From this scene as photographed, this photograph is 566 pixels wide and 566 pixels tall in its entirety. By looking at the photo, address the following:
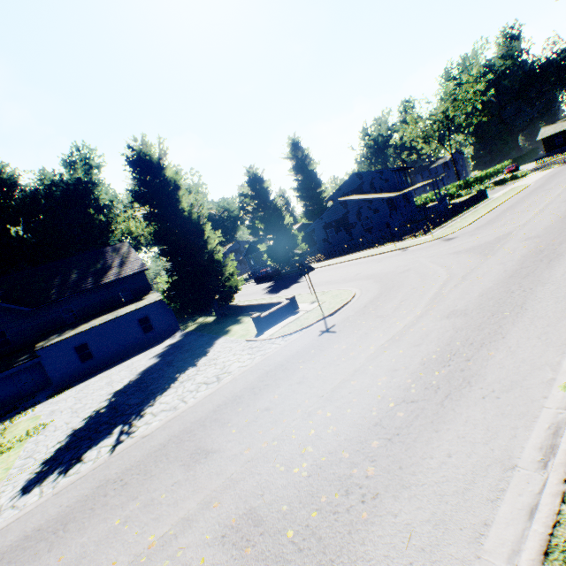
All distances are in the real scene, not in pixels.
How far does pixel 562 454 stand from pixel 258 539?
4.36m

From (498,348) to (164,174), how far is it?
76.2ft

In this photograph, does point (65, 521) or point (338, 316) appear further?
point (338, 316)

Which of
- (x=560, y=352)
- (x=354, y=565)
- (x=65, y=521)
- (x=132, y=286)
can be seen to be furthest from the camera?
(x=132, y=286)

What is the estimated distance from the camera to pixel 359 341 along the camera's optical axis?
9.46m

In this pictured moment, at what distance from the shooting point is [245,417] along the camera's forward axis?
7645 mm

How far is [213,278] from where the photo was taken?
21828mm

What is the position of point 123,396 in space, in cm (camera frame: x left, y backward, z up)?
(775, -1373, -552)

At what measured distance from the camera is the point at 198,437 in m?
7.61

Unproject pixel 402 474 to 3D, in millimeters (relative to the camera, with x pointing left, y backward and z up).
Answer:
(-1858, -4387, -2968)

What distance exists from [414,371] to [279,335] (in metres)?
7.19

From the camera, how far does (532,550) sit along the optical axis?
9.59 ft

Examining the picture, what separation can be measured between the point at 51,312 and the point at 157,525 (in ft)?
93.1

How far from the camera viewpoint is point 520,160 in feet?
255

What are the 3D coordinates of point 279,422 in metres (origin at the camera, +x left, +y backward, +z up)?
(0.08, -6.87, -3.38)

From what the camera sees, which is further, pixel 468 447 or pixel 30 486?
pixel 30 486

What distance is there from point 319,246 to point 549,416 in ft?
121

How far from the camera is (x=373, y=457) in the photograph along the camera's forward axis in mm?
4879

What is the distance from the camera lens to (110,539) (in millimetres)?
5363

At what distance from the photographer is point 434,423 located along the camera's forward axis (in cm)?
509

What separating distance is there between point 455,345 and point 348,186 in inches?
1672

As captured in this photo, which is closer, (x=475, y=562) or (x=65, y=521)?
(x=475, y=562)

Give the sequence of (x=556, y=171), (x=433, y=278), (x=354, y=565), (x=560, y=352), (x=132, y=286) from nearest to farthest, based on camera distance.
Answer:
(x=354, y=565) < (x=560, y=352) < (x=433, y=278) < (x=132, y=286) < (x=556, y=171)
